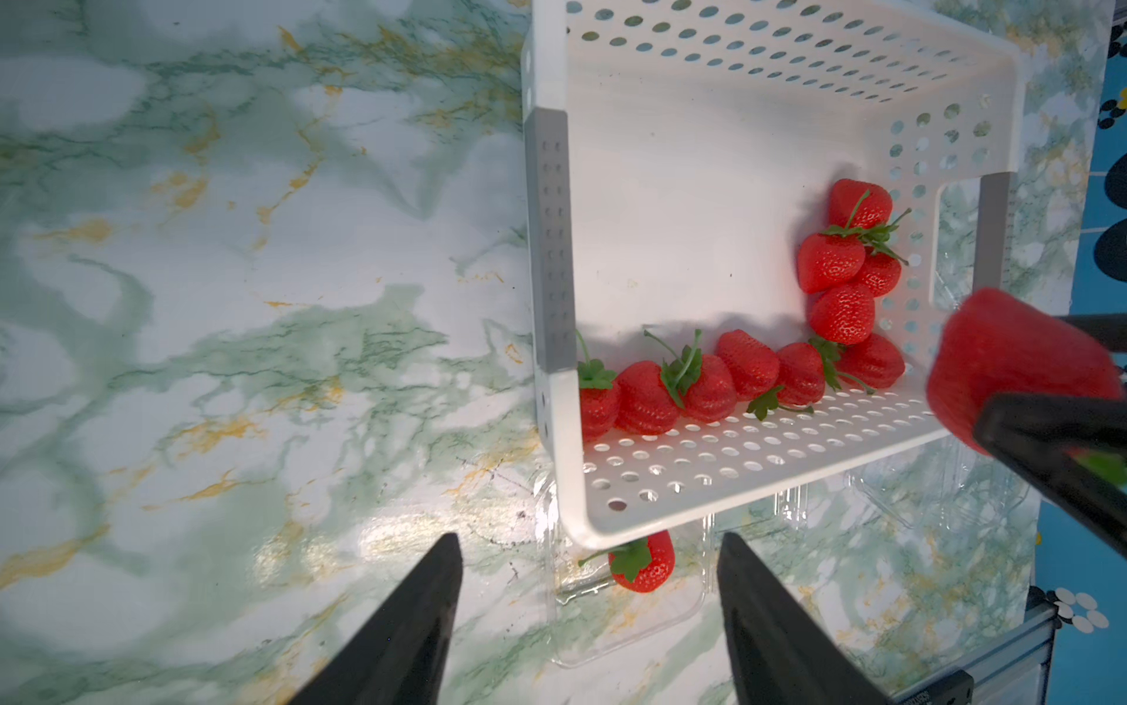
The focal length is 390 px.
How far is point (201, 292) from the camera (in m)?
0.160
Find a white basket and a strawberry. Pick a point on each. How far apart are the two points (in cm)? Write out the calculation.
White basket: at (706, 143), depth ≈ 24.6 cm
Strawberry: at (749, 358), depth ≈ 24.1 cm
Offset in the image plane ≈ 12.8 cm
Depth offset = 24.6 − 24.1 = 0.5 cm
Distance = √(offset in the image plane² + depth offset²) = √(12.8² + 0.5²) = 12.8 cm
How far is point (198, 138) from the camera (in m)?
0.155
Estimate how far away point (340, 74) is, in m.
0.171
